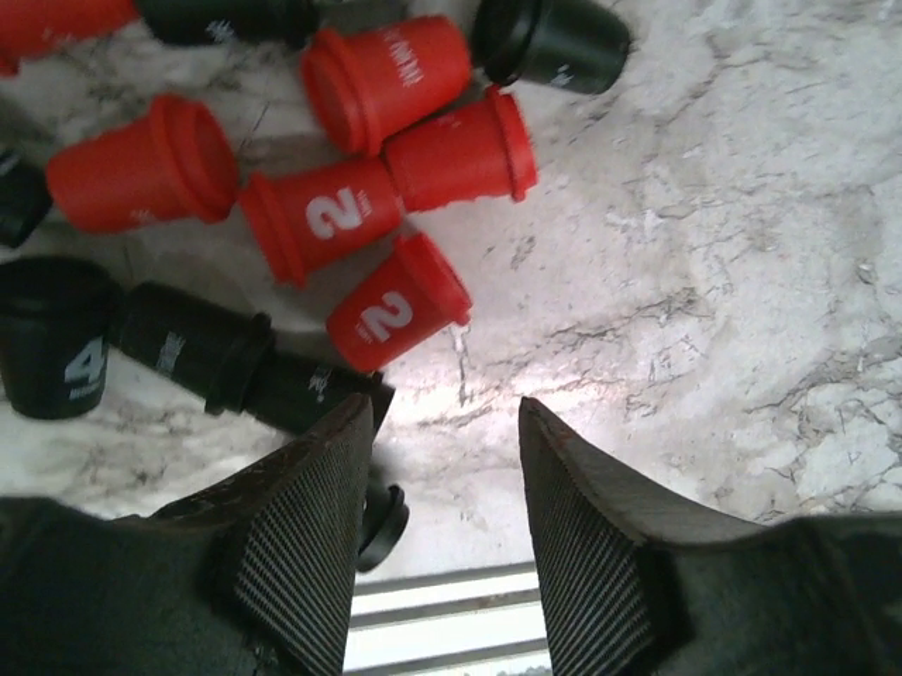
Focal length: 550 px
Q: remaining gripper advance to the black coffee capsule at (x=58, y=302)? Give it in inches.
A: Only counting the approach direction, the black coffee capsule at (x=58, y=302) is forward of the fingertip plane by 0.8in.
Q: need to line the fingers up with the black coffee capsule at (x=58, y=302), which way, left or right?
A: To reach the black coffee capsule at (x=58, y=302), the hand has to go left.
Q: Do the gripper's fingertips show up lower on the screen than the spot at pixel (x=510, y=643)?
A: No.
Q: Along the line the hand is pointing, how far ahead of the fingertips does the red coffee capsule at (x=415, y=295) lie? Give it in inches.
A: The along-axis distance from the fingertips to the red coffee capsule at (x=415, y=295) works out to 1.5in.
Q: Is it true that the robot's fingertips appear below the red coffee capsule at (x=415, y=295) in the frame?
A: Yes.
